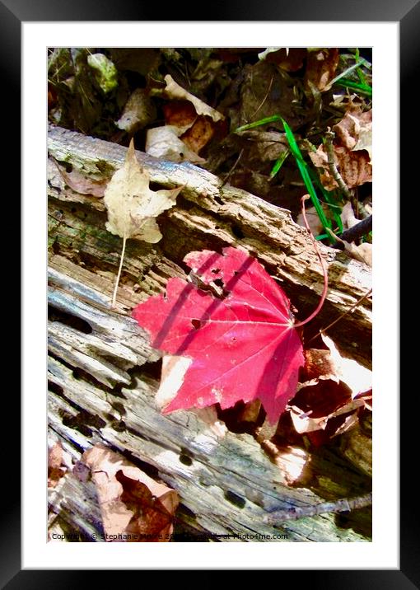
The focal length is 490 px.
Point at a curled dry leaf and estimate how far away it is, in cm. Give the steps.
Pixel: (330, 391)
Opposite edges: (315, 430), (343, 357)
Apparent size = √((343 − 315)² + (430 − 357)²) = 78 px
Physical size ≈ 3.9 cm
Depth = focal length × physical size / apparent size = 490 × 3.9 / 78 = 24.5 cm
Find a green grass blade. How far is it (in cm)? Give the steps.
Pixel: (305, 174)
Opposite edges: (282, 119), (326, 227)
Apparent size = √((326 − 282)² + (227 − 119)²) = 117 px
Physical size ≈ 6.2 cm
Depth = focal length × physical size / apparent size = 490 × 6.2 / 117 = 26.0 cm
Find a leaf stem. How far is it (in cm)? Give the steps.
Pixel: (323, 269)
Opposite edges: (306, 196), (313, 318)
Apparent size = √((313 − 306)² + (318 − 196)²) = 122 px
Physical size ≈ 6.1 cm
Depth = focal length × physical size / apparent size = 490 × 6.1 / 122 = 24.5 cm
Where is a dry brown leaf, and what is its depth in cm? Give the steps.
Pixel: (135, 205)
Opposite edges: (114, 306), (132, 138)
Apparent size = √((132 − 114)² + (306 − 138)²) = 169 px
Physical size ≈ 8.5 cm
Depth = focal length × physical size / apparent size = 490 × 8.5 / 169 = 24.6 cm
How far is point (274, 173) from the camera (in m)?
0.261
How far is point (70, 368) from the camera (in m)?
0.253
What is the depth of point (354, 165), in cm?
25.6
